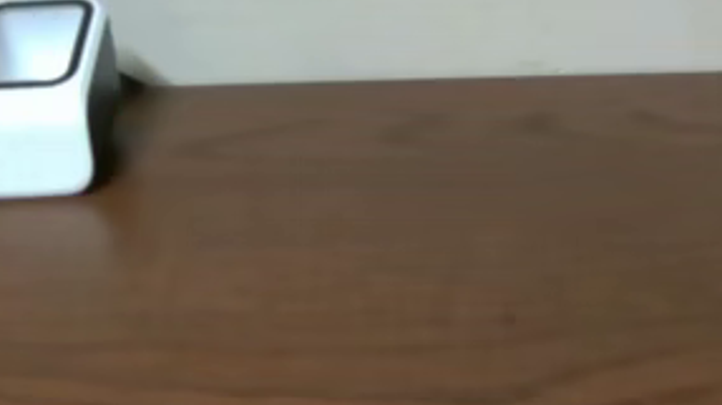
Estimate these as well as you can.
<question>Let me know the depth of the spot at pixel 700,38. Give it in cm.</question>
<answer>58.9 cm</answer>
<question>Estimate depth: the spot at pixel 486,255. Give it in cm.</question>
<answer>41.9 cm</answer>
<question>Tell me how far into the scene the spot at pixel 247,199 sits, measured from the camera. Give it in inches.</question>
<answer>18.6 in</answer>
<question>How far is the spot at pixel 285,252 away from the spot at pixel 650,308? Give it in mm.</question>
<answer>180 mm</answer>
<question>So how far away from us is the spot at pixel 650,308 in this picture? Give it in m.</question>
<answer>0.377 m</answer>
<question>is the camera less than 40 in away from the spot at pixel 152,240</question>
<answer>yes</answer>
